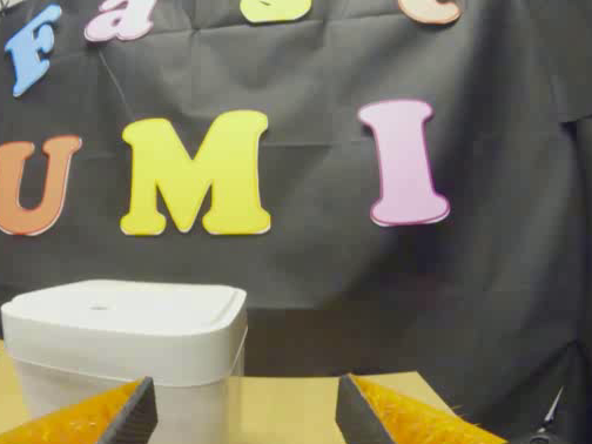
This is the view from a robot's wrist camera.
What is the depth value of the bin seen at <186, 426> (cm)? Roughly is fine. Around 24cm.
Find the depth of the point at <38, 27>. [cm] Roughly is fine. Maybe 92cm.
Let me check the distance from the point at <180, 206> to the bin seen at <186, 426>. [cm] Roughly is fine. The distance is about 64cm.
